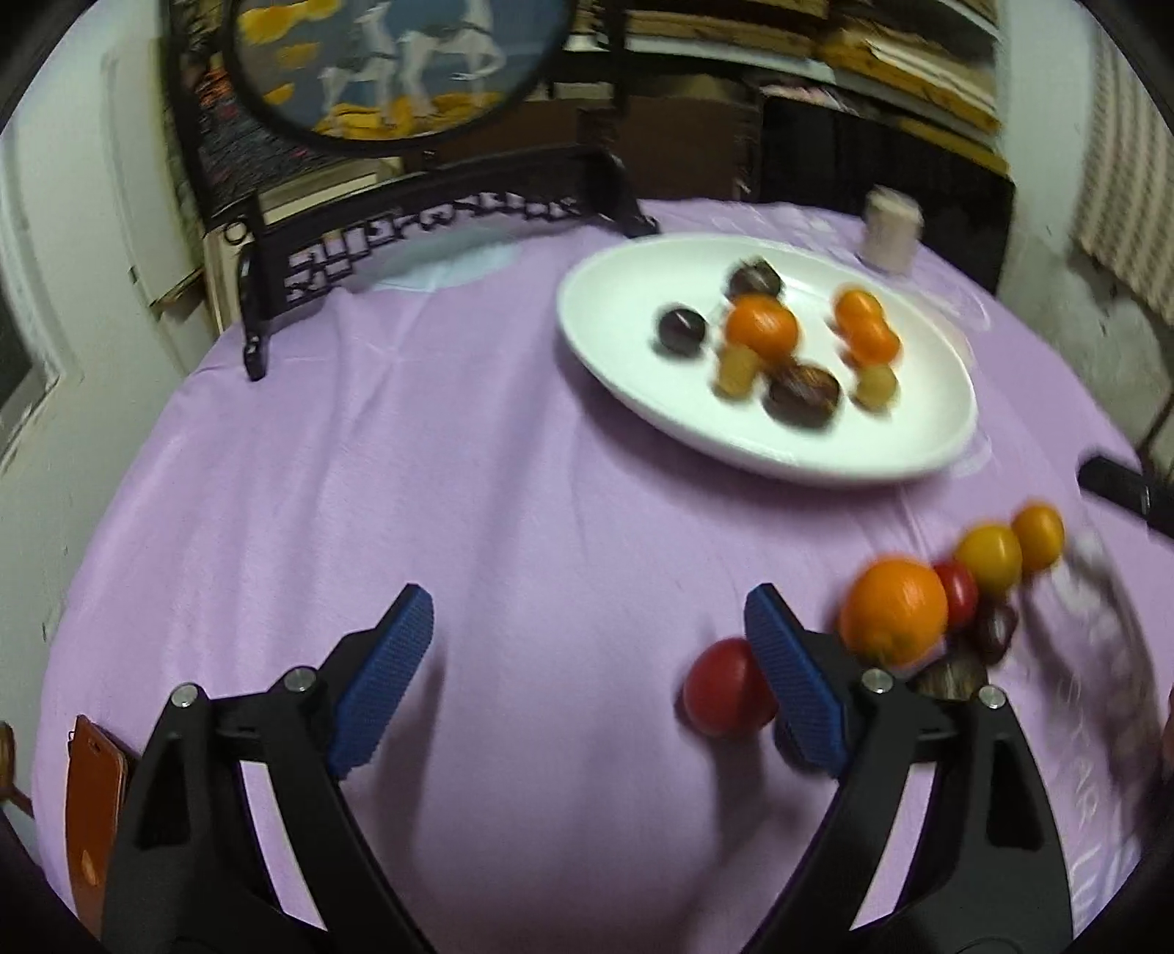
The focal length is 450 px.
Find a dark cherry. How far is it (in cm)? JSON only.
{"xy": [682, 329], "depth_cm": 22.9}
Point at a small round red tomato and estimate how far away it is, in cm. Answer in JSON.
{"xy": [727, 697], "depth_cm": 10.6}
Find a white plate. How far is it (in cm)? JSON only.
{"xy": [613, 299], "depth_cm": 27.5}
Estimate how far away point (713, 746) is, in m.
0.117
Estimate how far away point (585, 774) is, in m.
0.113
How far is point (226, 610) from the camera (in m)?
0.145
